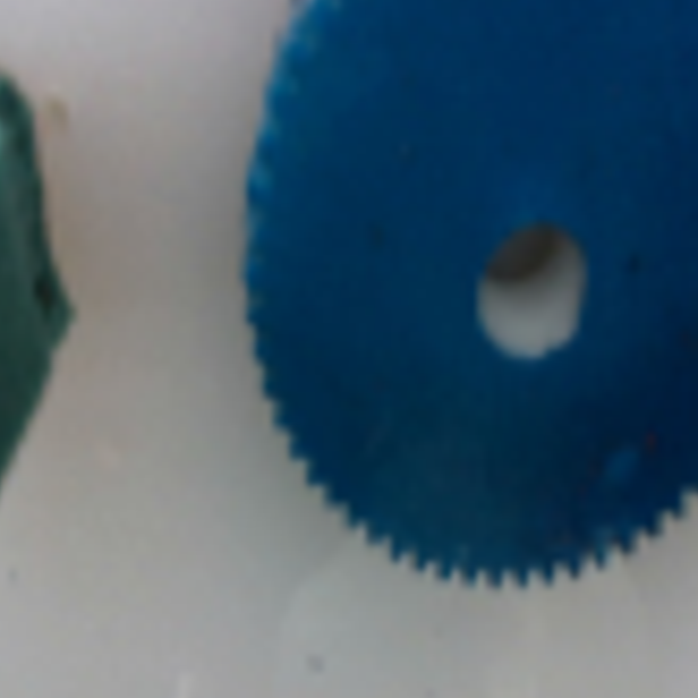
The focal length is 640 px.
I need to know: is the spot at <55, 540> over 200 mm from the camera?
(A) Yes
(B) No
(A)
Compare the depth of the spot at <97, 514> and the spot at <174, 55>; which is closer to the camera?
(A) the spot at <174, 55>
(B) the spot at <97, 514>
(A)
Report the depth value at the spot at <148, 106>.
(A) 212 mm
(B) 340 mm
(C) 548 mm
(A)
